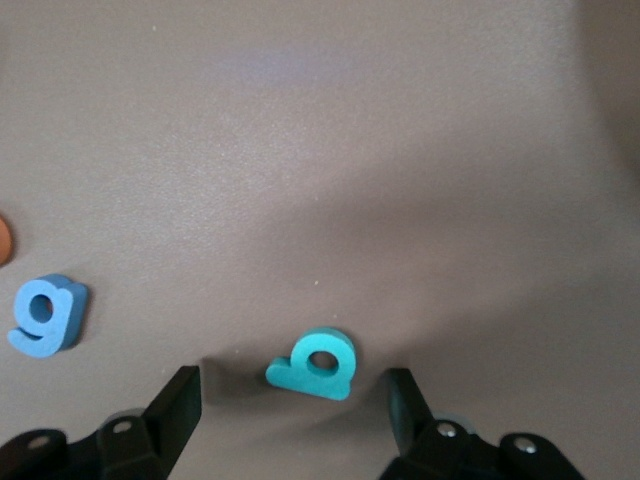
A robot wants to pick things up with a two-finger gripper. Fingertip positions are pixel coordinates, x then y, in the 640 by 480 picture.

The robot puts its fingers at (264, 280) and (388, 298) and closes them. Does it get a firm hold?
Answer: No

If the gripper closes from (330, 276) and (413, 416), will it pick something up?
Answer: No

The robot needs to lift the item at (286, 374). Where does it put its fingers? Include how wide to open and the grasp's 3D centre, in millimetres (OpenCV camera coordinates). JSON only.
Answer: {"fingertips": [[304, 412], [325, 297]], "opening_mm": 47, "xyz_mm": [-3, 44, 148]}

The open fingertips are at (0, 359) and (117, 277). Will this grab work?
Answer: Yes

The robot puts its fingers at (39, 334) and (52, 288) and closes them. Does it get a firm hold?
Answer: No

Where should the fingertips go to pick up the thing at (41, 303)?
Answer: [[2, 296], [103, 333]]

